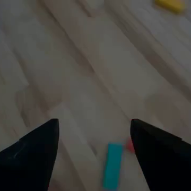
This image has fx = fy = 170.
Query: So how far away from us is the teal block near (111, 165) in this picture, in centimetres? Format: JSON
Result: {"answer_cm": 30.1}
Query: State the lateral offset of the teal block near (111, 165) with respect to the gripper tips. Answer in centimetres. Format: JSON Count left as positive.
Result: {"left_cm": -4.5}
